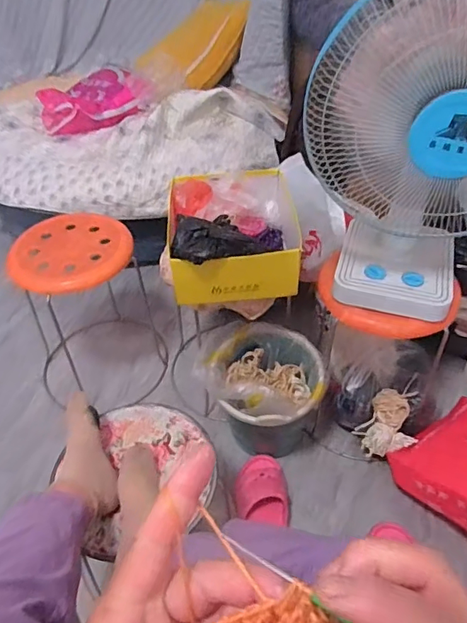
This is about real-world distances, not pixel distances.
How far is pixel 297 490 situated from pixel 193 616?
3.295ft

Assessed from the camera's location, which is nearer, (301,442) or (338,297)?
(338,297)

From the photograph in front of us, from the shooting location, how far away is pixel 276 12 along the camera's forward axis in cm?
172.8

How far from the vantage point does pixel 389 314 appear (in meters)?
0.94

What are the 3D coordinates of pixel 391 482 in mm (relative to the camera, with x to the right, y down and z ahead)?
(360, 389, 1118)

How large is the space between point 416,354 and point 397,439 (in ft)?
0.77

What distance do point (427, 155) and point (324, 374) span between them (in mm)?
501

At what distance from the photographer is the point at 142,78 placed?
1.79 metres

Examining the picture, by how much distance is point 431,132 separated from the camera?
2.284ft

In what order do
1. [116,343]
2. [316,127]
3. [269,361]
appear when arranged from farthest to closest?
[116,343]
[269,361]
[316,127]

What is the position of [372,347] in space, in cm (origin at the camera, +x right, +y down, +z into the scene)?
(34.0, 8.8, 119.6)

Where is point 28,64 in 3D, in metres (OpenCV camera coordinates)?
(-0.930, -1.124, 2.208)

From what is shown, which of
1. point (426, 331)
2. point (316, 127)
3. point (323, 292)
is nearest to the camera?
point (316, 127)

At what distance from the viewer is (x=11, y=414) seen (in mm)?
1351

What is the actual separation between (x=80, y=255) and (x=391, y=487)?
886mm

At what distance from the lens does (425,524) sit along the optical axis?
1.06 metres

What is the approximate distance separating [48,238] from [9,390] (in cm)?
49.5

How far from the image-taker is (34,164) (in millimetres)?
1611

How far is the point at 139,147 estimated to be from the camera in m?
1.57

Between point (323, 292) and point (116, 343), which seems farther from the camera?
point (116, 343)

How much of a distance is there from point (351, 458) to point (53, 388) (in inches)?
32.51

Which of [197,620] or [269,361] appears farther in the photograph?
[269,361]

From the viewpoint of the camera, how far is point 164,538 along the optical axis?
0.676ft
